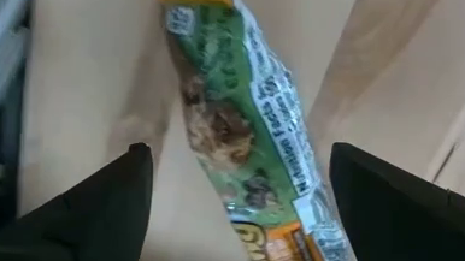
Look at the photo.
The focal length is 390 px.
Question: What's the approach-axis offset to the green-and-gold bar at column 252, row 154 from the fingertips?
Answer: 0.6 centimeters.

